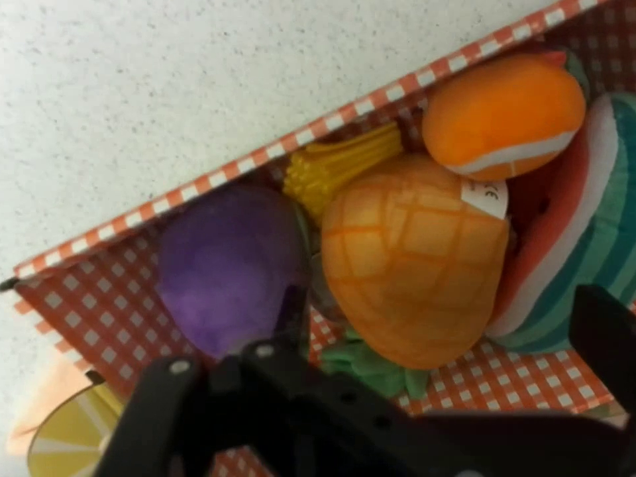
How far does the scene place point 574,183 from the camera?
18.8 cm

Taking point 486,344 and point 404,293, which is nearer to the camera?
point 404,293

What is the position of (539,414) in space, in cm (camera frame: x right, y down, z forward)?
(4.4, 3.5, 9.4)

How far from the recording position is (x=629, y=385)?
0.124 m

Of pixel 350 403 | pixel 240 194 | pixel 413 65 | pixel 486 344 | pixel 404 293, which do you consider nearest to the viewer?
pixel 350 403

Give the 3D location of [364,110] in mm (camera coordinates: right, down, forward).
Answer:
(15, -40, 152)

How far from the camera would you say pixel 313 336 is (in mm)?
307

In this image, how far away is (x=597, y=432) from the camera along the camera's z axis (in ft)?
0.288

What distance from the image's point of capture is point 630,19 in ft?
0.610

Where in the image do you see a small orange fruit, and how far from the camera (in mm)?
[502,112], 166 mm

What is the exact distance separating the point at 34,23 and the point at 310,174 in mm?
142

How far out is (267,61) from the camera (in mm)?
240

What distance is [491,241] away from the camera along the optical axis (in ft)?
0.627

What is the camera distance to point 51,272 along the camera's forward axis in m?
0.181

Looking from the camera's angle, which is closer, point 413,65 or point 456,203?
point 456,203

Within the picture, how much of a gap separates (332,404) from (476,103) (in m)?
0.123

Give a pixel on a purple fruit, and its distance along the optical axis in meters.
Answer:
(227,271), 0.208 meters

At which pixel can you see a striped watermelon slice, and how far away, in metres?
[625, 226], 0.177 metres

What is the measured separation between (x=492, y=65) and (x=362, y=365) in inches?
6.21

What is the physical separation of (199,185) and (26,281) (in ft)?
0.253
